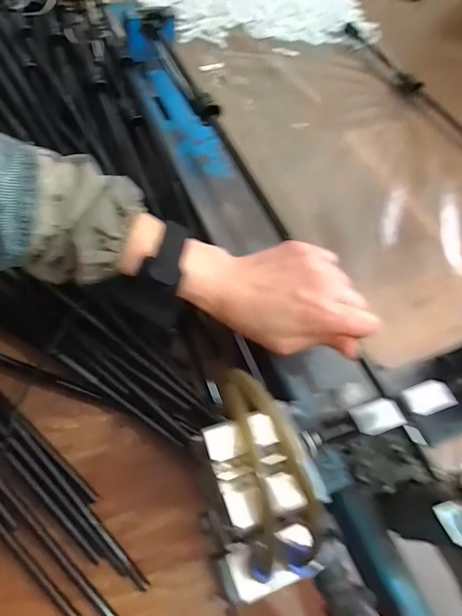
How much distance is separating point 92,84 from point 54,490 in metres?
0.467

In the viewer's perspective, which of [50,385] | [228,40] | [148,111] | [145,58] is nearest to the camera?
[50,385]

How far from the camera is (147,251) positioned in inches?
10.94

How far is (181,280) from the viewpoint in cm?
28.6

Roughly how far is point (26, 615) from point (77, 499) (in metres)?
0.084

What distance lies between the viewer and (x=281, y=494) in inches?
9.44

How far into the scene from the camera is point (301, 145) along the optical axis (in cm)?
63.1

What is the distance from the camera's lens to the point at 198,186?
0.429 meters

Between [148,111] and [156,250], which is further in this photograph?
[148,111]

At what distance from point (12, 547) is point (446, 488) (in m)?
0.314

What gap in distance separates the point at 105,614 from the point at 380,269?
0.445m

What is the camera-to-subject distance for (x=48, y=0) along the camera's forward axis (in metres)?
0.455

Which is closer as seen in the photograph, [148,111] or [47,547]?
[47,547]

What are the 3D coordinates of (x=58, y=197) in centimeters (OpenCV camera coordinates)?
(-11.9, -7.6, 24.2)

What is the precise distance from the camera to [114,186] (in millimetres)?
257

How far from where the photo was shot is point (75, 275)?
0.270 meters

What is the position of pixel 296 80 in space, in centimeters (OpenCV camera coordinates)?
(11.0, -40.6, 67.7)

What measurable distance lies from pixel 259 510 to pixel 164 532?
0.165m

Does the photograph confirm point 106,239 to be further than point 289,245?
No

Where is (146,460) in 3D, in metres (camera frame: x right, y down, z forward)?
(-0.083, 0.136, 0.372)

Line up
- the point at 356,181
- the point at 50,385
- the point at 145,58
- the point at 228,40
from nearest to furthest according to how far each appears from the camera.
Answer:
the point at 50,385
the point at 145,58
the point at 356,181
the point at 228,40

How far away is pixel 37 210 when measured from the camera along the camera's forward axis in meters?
0.237

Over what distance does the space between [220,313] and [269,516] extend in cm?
13.2
